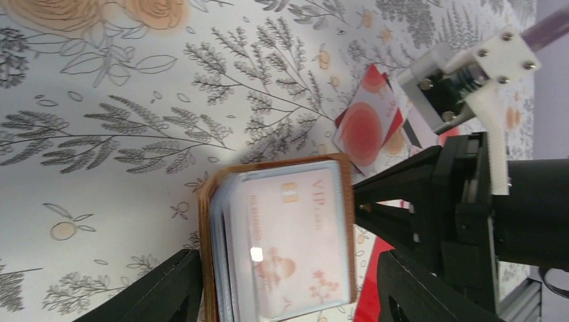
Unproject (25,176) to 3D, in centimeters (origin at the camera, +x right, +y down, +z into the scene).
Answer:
(-10.5, 0.6, 11.6)

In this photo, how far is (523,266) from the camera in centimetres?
56.2

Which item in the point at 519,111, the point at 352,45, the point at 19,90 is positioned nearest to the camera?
the point at 19,90

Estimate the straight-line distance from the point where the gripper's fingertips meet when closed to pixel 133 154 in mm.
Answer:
95

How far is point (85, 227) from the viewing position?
0.422ft

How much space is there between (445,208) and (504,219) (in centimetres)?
2.6

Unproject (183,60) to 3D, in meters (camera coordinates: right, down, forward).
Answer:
(-0.054, -0.053, 0.154)

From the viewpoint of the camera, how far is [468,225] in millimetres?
129

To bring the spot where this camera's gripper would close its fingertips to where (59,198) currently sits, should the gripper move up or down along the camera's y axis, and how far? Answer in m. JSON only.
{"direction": "up", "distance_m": 0.018}

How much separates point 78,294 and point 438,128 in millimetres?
186

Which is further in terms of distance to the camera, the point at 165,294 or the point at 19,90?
the point at 19,90

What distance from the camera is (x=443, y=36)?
0.335 meters

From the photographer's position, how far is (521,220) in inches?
5.44

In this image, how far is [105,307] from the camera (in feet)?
0.197

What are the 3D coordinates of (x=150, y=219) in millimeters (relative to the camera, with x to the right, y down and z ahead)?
(-68, 30, 146)

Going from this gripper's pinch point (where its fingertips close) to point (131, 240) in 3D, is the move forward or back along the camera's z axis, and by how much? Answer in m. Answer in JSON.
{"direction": "forward", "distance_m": 0.045}

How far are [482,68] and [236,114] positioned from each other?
0.408 feet

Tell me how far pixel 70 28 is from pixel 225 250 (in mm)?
115

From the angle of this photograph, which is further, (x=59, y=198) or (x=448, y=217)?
(x=448, y=217)

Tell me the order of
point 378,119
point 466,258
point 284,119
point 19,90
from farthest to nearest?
point 378,119 > point 284,119 > point 466,258 > point 19,90

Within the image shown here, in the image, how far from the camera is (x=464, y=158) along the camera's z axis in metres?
0.164

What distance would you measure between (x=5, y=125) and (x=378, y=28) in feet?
0.862

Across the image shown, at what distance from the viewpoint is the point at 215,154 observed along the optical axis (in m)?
0.166

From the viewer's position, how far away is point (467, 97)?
128 millimetres

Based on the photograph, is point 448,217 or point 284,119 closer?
point 448,217

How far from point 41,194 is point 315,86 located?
0.555ft

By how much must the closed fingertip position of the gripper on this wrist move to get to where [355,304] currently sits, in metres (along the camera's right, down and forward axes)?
(0.057, 0.089, 0.150)
